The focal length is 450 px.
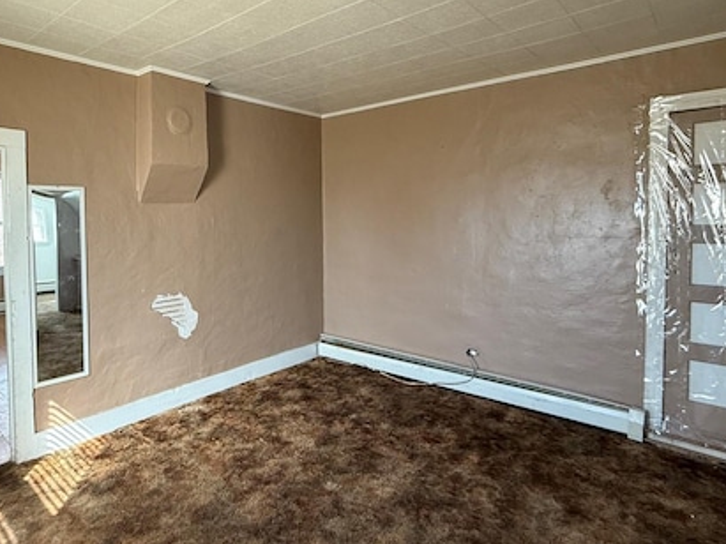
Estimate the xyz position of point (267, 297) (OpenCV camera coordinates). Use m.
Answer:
(-0.94, 0.23, 4.24)

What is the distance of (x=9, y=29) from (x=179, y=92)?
1.13 m

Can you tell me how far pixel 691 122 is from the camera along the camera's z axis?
10.3ft

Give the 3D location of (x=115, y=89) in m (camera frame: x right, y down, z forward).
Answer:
(-1.76, -1.30, 2.83)

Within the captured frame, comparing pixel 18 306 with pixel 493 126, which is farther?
pixel 493 126

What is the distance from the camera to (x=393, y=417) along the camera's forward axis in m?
3.52

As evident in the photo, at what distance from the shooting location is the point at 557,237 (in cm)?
363

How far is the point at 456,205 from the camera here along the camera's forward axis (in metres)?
3.99

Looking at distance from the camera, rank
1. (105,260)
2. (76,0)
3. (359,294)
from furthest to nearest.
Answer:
(359,294) > (105,260) > (76,0)

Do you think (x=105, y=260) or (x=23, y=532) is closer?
(x=23, y=532)

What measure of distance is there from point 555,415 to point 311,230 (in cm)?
262

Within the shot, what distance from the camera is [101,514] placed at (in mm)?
2182

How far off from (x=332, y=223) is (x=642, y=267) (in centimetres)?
260

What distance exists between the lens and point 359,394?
392cm

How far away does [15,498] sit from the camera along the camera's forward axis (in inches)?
88.0

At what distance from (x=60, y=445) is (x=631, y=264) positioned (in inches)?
157

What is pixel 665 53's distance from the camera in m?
3.15

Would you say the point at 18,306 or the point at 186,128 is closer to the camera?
the point at 18,306

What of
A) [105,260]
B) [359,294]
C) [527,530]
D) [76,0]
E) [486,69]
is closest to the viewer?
[76,0]

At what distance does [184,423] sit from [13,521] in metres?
1.22

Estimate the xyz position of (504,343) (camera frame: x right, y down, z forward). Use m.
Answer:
(1.07, 0.54, 3.93)

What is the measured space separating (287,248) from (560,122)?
8.25 ft

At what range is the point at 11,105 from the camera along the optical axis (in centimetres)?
233
